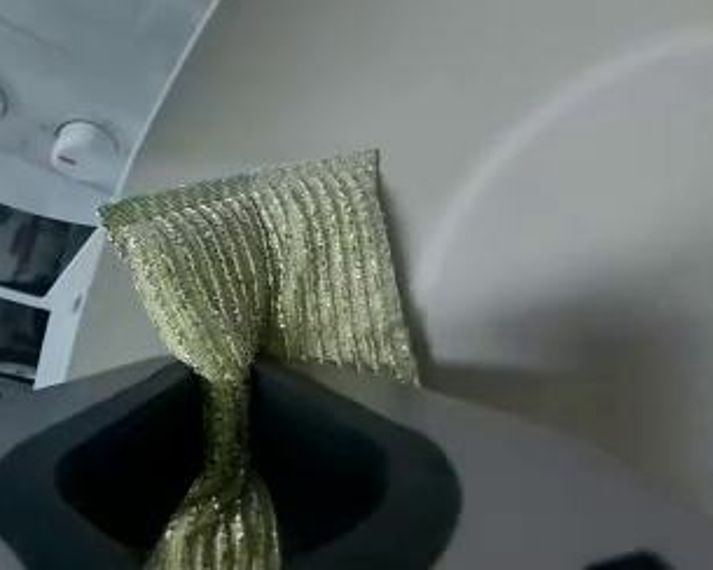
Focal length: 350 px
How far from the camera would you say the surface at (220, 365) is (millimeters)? 100
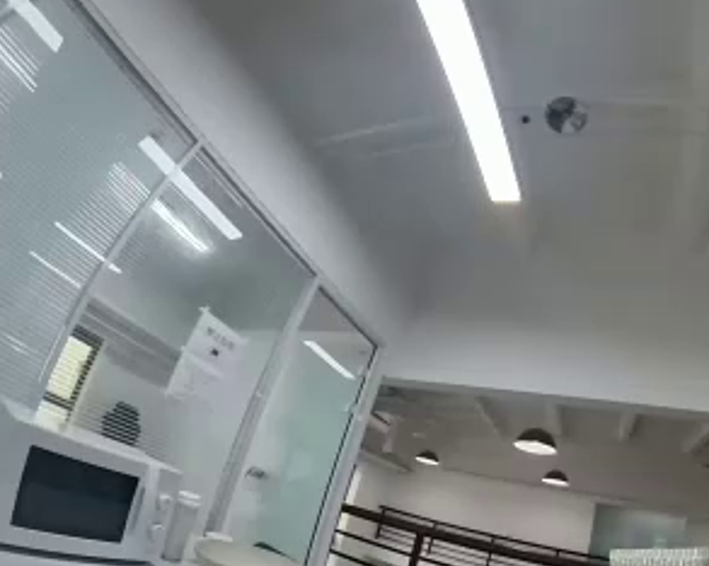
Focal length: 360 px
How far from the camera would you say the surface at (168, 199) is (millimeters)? 1861
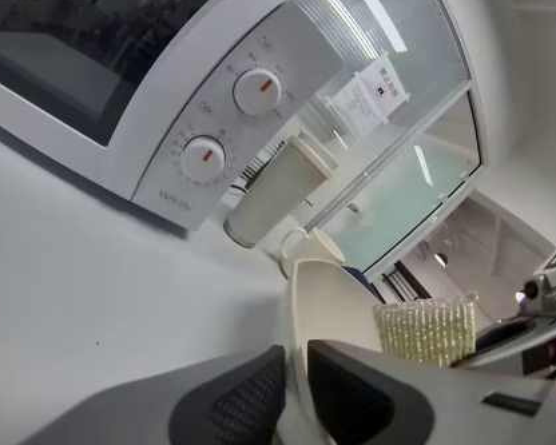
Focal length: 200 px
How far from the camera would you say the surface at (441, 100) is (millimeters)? 1096
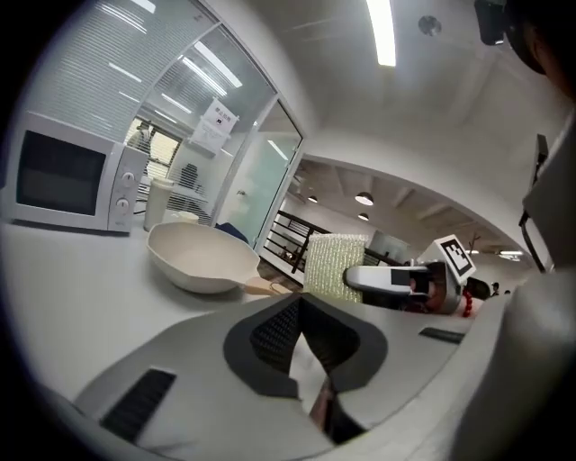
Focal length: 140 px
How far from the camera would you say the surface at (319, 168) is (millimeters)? 4354
